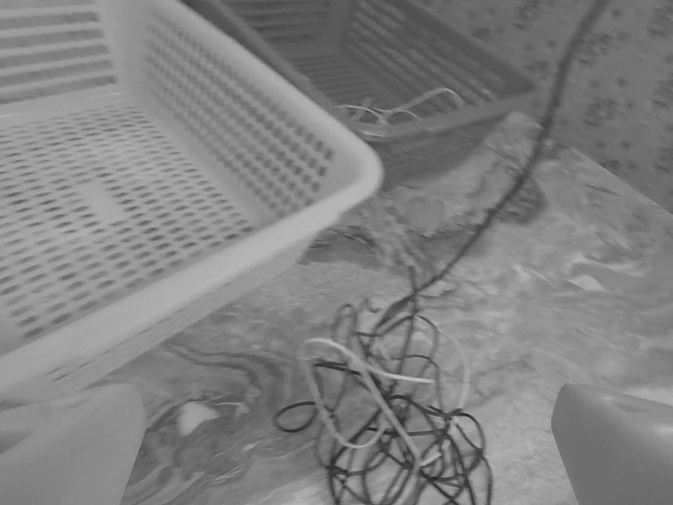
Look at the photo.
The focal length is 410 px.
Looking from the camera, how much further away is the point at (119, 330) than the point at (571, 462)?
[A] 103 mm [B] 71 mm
B
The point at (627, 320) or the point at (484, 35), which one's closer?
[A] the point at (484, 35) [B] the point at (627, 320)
B
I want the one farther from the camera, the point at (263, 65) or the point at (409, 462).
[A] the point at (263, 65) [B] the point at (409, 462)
A
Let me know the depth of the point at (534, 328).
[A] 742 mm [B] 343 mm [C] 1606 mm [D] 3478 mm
B
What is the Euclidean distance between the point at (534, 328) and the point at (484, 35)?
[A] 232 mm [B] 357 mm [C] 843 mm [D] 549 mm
D
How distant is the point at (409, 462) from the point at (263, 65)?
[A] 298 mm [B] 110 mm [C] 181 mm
A
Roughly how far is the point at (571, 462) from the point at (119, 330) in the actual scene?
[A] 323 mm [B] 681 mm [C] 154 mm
C
